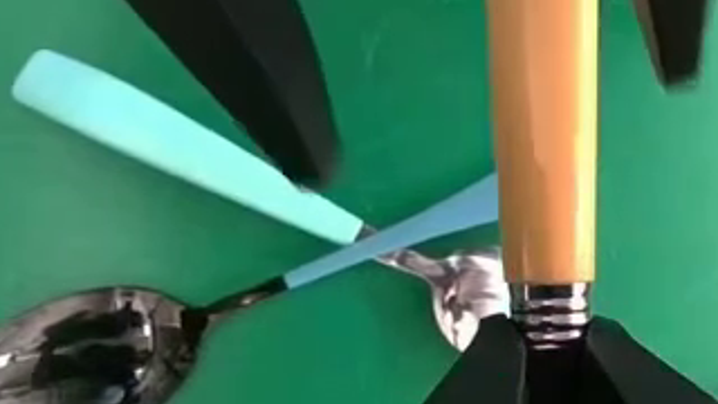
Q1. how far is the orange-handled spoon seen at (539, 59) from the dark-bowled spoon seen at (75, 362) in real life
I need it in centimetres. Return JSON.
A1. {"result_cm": 16.5}

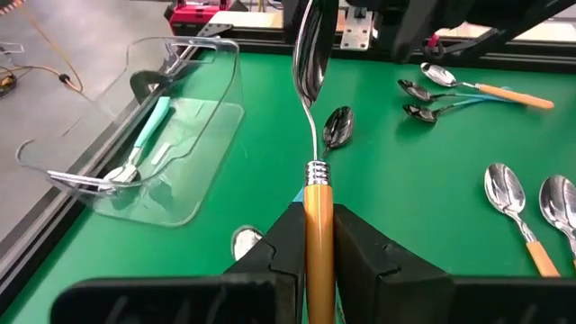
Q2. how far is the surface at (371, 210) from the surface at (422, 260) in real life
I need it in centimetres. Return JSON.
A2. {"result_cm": 28.8}

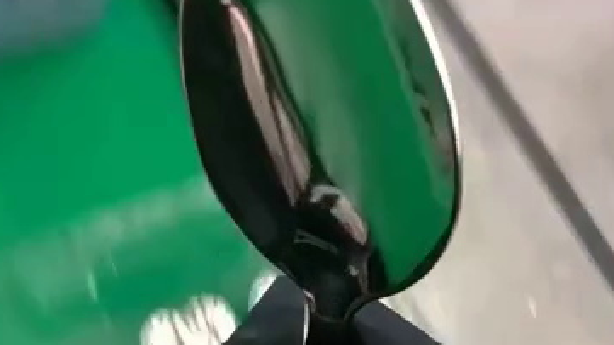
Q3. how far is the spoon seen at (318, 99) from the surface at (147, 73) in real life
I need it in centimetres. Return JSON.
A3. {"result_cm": 28.9}

